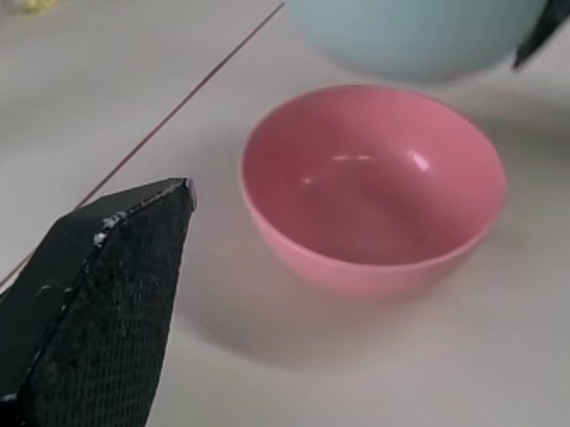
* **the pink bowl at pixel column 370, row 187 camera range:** 14.1 inches
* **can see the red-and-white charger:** no
